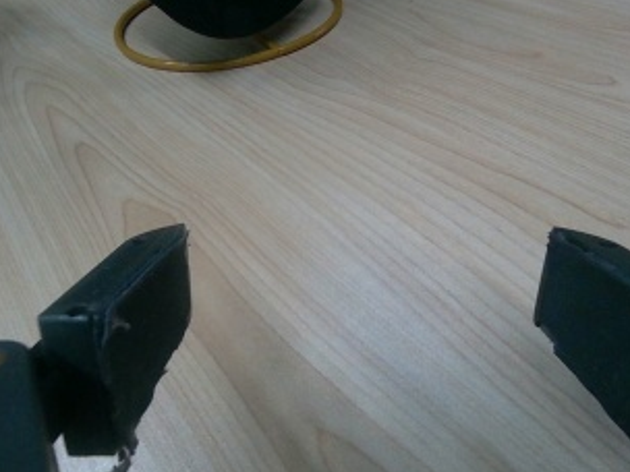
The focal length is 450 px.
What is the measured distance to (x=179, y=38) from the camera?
0.30 meters

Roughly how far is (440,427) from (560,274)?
5.8 cm

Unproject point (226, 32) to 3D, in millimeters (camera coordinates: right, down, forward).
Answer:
(-48, -111, 243)

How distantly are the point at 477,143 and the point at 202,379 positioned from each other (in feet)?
0.50

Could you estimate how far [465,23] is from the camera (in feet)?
0.94

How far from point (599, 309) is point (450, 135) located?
143 mm

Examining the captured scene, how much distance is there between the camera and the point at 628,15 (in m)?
0.28

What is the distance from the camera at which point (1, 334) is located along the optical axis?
0.502 ft

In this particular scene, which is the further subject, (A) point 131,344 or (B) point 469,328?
(B) point 469,328

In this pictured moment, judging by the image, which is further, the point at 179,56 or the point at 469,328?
the point at 179,56

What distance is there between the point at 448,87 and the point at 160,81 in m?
0.16

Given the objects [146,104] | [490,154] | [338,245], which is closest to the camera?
[338,245]

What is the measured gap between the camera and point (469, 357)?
0.441ft

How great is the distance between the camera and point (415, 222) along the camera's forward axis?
0.567ft

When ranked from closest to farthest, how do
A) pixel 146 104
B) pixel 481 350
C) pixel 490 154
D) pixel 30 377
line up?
pixel 30 377, pixel 481 350, pixel 490 154, pixel 146 104

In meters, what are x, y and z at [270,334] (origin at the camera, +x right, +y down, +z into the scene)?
(-0.014, 0.032, 0.145)

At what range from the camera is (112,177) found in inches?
8.12

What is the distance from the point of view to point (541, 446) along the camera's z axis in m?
0.12

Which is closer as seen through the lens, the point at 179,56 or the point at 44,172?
the point at 44,172

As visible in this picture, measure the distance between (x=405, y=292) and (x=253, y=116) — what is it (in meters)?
0.13

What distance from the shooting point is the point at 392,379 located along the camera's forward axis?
0.13m

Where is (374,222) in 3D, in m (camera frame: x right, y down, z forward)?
(0.023, -0.005, 0.174)

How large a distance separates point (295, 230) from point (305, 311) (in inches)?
1.46
